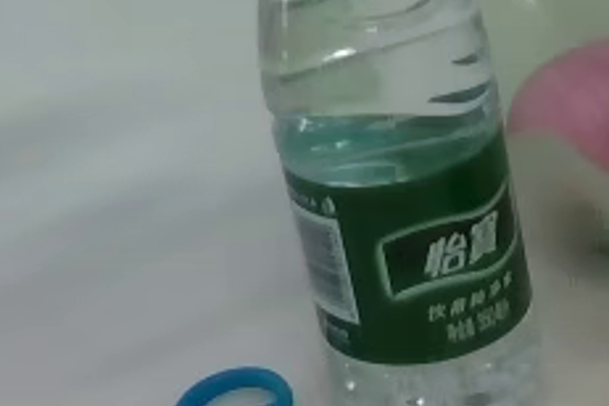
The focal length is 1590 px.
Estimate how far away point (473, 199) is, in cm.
39.8
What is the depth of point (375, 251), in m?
0.399
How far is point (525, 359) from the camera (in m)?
0.422
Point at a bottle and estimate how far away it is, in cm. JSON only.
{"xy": [388, 146], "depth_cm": 39.2}
